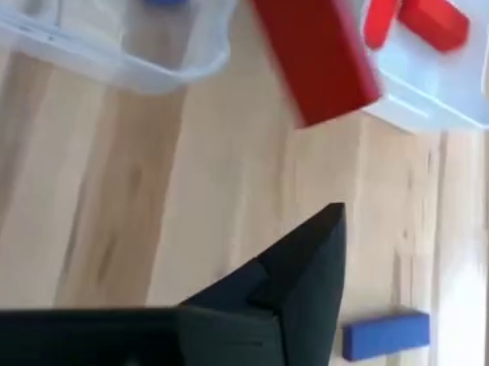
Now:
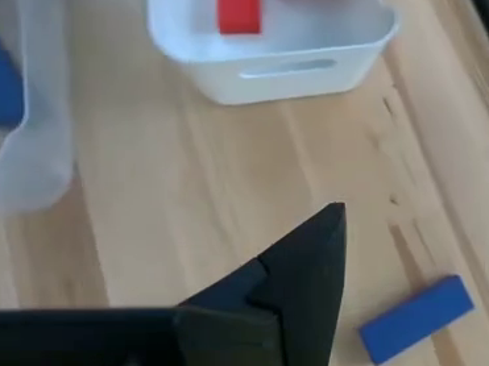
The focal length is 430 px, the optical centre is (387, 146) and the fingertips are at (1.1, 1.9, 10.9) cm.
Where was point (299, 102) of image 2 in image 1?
[375, 121]
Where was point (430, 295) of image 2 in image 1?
[404, 321]
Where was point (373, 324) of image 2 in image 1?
[360, 327]
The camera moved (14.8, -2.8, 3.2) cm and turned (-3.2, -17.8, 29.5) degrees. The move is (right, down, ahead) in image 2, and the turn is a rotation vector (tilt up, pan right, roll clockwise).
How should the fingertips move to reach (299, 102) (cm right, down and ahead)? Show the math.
Match in image 1: (375, 121)
Lens distortion: small
Without the rotation = (375, 121) rotated by (3.2, 17.8, -29.5) degrees = (488, 71)
Disparity in x = 488 - 299 = 189 px
Pixels from centre = 488 - 387 = 101 px
Depth = (focal length * move right - pixels from centre * move ahead) / disparity = (430 * 14.8 - 101 * 3.2) / 189 = (6364 - 323.2) / 189 = 6040.8 / 189 = 32.0 cm
Right of the camera = (x - centre x) * depth / focal length = (299 - 387) * 32.0 / 430 = -6.5 cm
Down from the camera = (y - centre y) * depth / focal length = (102 - 146) * 32.0 / 430 = -3.3 cm
Offset = (right, down, depth) - fingertips = (-6.5, -3.3, 32.0) - (1.1, 1.9, 10.9) = (-7.6, -5.2, 21.1) cm
Between the fingers? no
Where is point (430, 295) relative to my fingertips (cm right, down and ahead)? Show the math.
Match in image 1: (404, 321)
Lens distortion: small
Without the rotation = (404, 321) rotated by (3.2, 17.8, -29.5) degrees = (624, 241)
Disparity in x = 624 - 430 = 194 px
Pixels from centre = 624 - 387 = 237 px
Depth = (focal length * move right - pixels from centre * move ahead) / disparity = (430 * 14.8 - 237 * 3.2) / 194 = (6364 - 758.4) / 194 = 5605.6 / 194 = 28.9 cm
Right of the camera = (x - centre x) * depth / focal length = (430 - 387) * 28.9 / 430 = 2.9 cm
Down from the camera = (y - centre y) * depth / focal length = (295 - 146) * 28.9 / 430 = 10.0 cm
Offset = (right, down, depth) - fingertips = (2.9, 10.0, 28.9) - (1.1, 1.9, 10.9) = (1.8, 8.1, 18.0) cm
Between the fingers? no
